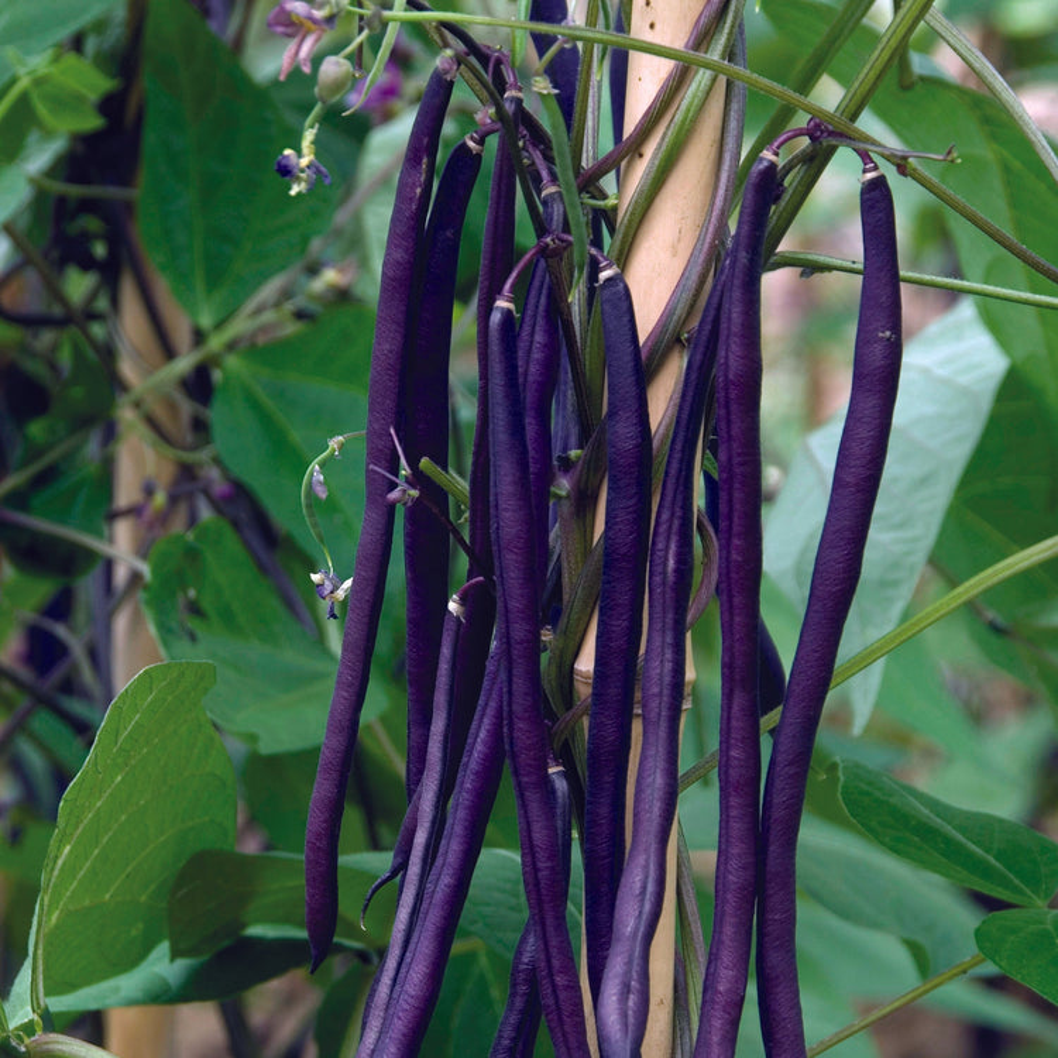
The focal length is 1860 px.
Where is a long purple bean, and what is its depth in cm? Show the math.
Location: (375, 519)
Edge pixels: (312, 964), (439, 68)
Span in pixels = √((439 − 312)² + (964 − 68)²) = 905 px
True span ≈ 18.5 cm
Distance from the camera = focal length × true span ÷ span in pixels = 1860 × 18.5 ÷ 905 = 38.0 cm
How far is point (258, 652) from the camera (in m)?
0.569
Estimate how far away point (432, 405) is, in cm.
38.9
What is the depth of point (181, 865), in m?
0.467
